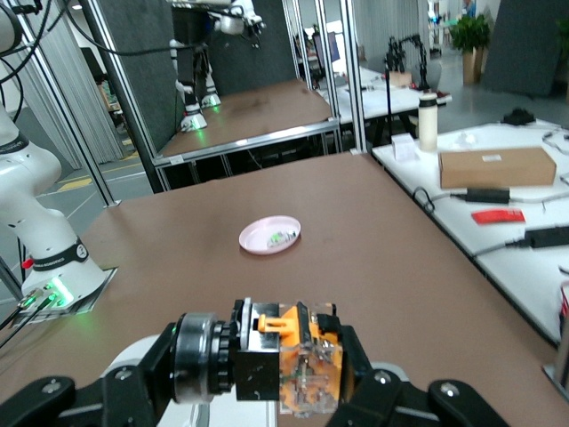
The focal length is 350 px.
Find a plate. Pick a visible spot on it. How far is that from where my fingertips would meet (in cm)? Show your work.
Where the fingertips would meet: at (264, 340), depth ≈ 16.4 cm
Plate: at (269, 235), depth ≈ 101.7 cm
Ahead = object depth - fingertip depth = 101.7 - 16.4 = 85.3 cm
Right of the fingertips ≈ -3.9 cm
Down from the fingertips ≈ 0.0 cm
Distance = sqrt(ahead^2 + right^2 + down^2) = sqrt(85.3^2 + (-3.9)^2 + 0.0^2) = 85.4 cm
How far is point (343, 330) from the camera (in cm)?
14.5
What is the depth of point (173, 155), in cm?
207.6
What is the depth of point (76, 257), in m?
0.913
